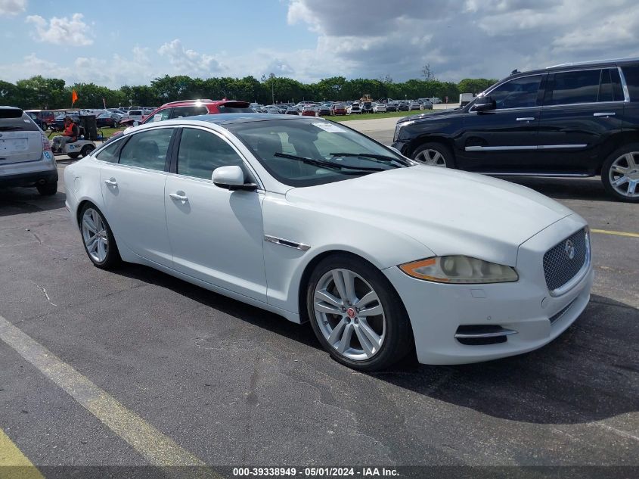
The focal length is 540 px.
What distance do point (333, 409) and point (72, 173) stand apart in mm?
4082

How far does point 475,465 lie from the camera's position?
239cm

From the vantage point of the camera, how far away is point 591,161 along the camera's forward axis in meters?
7.70

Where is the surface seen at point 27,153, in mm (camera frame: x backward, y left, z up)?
(-9445, 5119, 1512)

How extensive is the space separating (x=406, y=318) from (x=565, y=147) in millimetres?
5982

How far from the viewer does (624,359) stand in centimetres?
321

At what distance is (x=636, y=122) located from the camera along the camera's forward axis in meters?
7.26

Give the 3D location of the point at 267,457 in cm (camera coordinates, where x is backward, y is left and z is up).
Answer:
(-251, 24, -102)

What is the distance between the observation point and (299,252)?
11.0 ft

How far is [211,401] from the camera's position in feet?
9.87

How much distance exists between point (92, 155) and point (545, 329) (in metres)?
4.62

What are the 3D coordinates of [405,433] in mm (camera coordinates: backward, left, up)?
(-2639, -422, -948)

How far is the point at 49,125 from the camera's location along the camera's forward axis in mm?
28016

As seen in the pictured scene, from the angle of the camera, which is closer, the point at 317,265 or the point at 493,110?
the point at 317,265

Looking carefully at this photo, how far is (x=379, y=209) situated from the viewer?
3.15 meters

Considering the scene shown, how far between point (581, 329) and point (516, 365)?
730 mm

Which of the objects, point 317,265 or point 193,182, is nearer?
point 317,265

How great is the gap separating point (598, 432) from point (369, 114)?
2633 inches

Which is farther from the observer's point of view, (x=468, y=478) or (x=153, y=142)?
(x=153, y=142)

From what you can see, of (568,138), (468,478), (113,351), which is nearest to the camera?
(468,478)

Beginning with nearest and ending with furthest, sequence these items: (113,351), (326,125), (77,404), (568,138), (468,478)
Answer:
(468,478) → (77,404) → (113,351) → (326,125) → (568,138)

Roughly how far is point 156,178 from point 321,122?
1.49m

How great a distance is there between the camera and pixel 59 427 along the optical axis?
2814 millimetres
